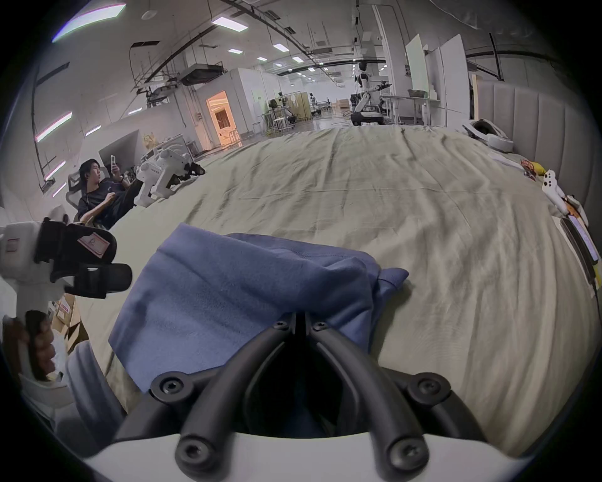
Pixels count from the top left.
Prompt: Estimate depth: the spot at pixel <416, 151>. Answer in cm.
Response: It's about 36.0 cm away.

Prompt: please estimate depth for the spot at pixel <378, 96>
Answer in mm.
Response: It's about 2786 mm away.

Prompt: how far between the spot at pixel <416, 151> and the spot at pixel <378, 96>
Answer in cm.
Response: My estimate is 404.1 cm.

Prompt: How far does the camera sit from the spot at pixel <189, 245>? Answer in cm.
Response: 14.4 cm from the camera.

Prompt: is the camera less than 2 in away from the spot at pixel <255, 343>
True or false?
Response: False

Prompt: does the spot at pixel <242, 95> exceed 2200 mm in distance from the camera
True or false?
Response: True

